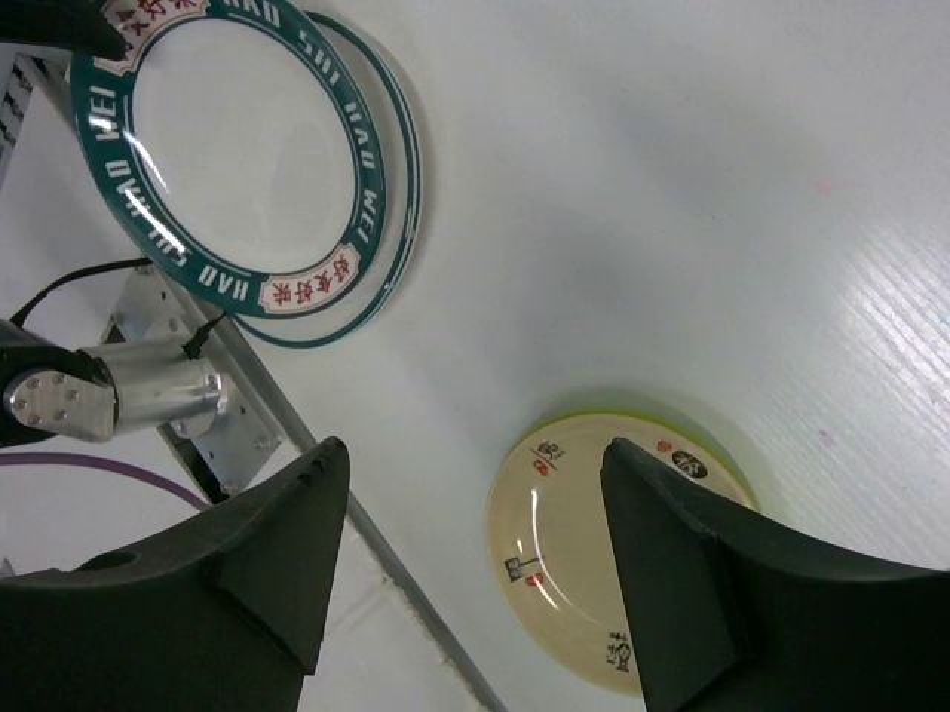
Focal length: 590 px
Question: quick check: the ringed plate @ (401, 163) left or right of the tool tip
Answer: Left

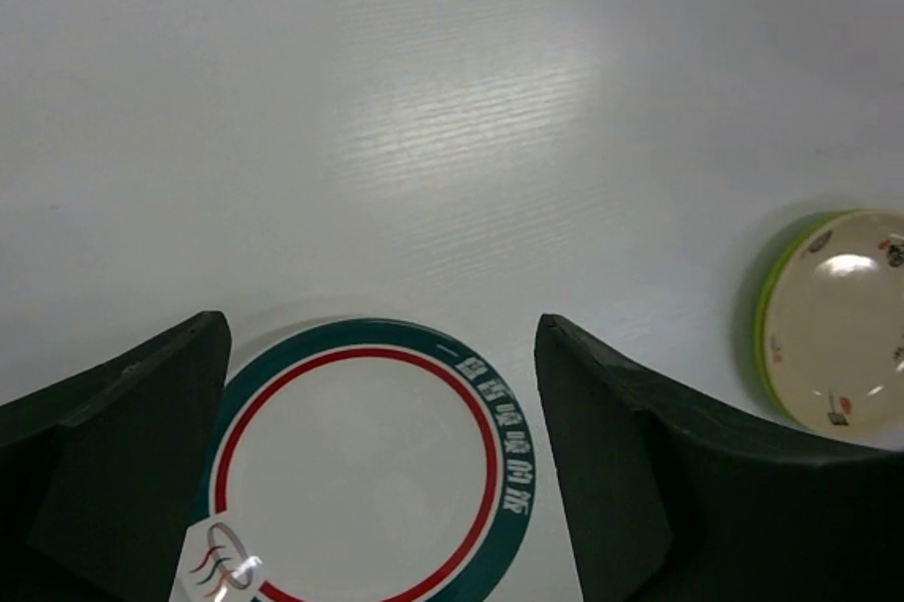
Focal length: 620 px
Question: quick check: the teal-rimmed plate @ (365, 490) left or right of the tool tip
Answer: Left

